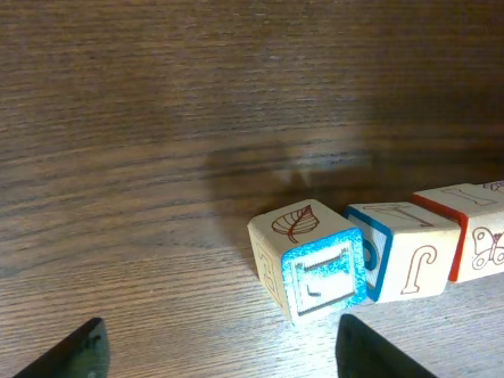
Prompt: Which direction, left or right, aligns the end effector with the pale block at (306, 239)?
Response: I'm going with right.

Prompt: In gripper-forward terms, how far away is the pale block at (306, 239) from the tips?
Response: Roughly 3.3 centimeters ahead of the tips.

